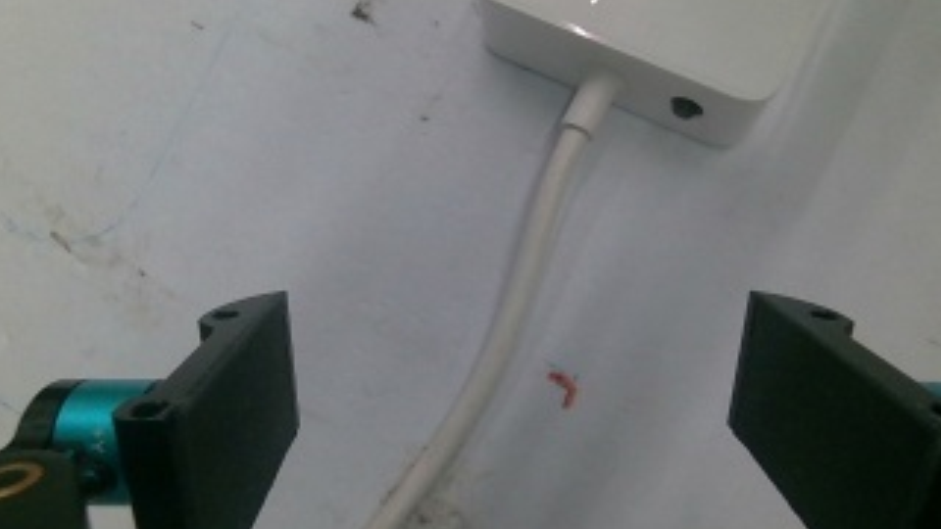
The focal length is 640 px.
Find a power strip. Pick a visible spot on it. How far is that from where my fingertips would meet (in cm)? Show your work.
Where the fingertips would meet: at (513, 368), depth ≈ 11.4 cm
Power strip: at (704, 36), depth ≈ 16.0 cm
Forward = object depth − fingertip depth = 16.0 − 11.4 = 4.6 cm
Right of the fingertips ≈ 5.2 cm
Down from the fingertips ≈ -8.0 cm
Straight-line distance = √(forward² + right² + down²) = √(4.6² + 5.2² + (-8.0)²) = 10.6 cm
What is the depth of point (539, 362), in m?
0.186
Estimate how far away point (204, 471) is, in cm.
7.8
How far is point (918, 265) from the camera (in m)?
0.173
